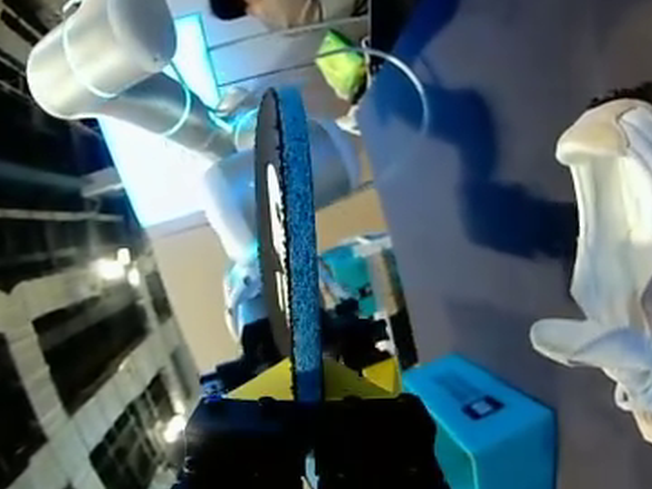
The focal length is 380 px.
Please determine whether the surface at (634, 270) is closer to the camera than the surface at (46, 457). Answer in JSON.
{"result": true}
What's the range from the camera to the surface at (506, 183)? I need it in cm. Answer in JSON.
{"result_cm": 47}
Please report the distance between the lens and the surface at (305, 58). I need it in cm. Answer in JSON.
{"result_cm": 207}
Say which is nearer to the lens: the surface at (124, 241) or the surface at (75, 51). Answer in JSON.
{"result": "surface at (75, 51)"}
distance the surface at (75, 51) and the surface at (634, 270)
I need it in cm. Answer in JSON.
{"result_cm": 56}
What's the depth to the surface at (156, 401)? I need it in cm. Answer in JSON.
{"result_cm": 636}
